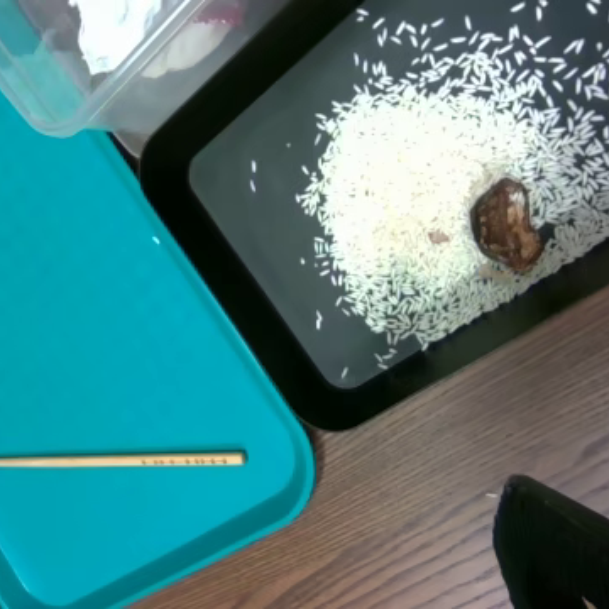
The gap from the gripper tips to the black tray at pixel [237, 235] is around 0.241 m.
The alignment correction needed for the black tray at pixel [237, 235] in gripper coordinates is 0.003 m right and 0.028 m down.
